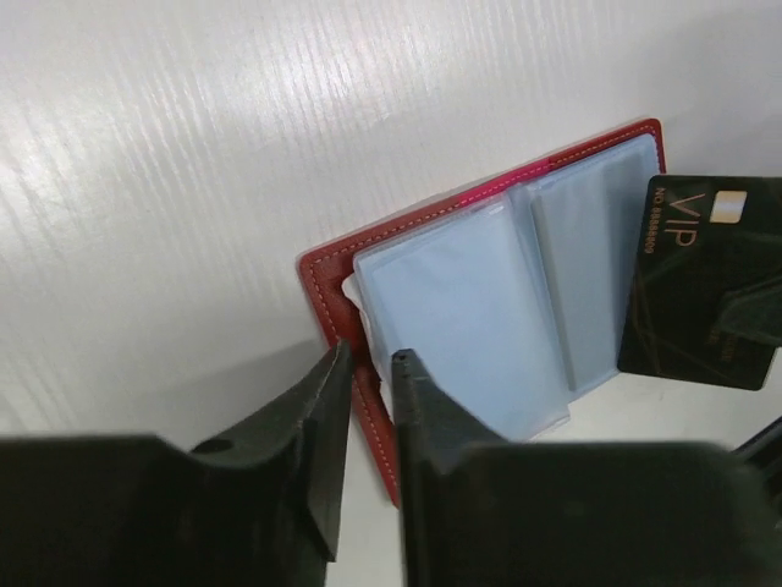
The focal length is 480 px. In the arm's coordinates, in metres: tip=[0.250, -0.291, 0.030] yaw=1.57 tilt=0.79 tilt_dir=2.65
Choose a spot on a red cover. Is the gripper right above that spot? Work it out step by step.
Red cover: pixel (326, 265)
Spot straight below the gripper: (358, 348)
Gap right in the image ≈ -0.010 m
Gap up in the image ≈ 0.028 m
Image right, in the arm's axes = (cos(yaw), sin(yaw)) = (cos(1.57), sin(1.57)) = (0.001, 1.000)
Image up, in the arm's axes = (-sin(yaw), cos(yaw)) = (-1.000, 0.001)
Move = gap right × image right + gap up × image up = -0.010 × (0.001, 1.000) + 0.028 × (-1.000, 0.001) = (-0.028, -0.010) m
Target = tip + move = (0.250, -0.291) + (-0.028, -0.010) = (0.222, -0.301) m
Distance to move = √((-0.028)² + (-0.010)²) = 0.030 m
Lined up (within 0.02 m)? 0.030 ≥ 0.02, so no
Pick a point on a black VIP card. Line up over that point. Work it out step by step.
Black VIP card: pixel (710, 243)
Spot straight below the gripper: (358, 348)
Gap right in the image ≈ 0.125 m
Gap up in the image ≈ 0.033 m
Image right, in the arm's axes = (cos(yaw), sin(yaw)) = (cos(1.57), sin(1.57)) = (0.001, 1.000)
Image up, in the arm's axes = (-sin(yaw), cos(yaw)) = (-1.000, 0.001)
Move = gap right × image right + gap up × image up = 0.125 × (0.001, 1.000) + 0.033 × (-1.000, 0.001) = (-0.033, 0.125) m
Target = tip + move = (0.250, -0.291) + (-0.033, 0.125) = (0.217, -0.166) m
Distance to move = √((-0.033)² + 0.125²) = 0.129 m
Lined up before moving (within 0.02 m)? 0.129 ≥ 0.02, so no
